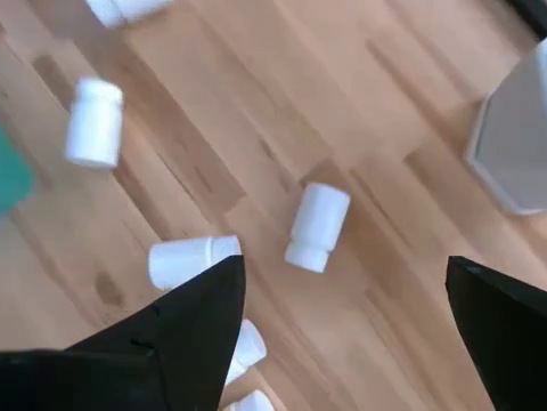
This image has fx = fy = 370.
By how much should the gripper move forward to bring its tips level with the bottle at column 326, row 201?
A. 19.4 centimeters
B. 9.6 centimeters
Answer: A
How big is the sideways gap from the hand to the bottle at column 326, row 201, and which way?
Answer: left by 0.3 centimeters
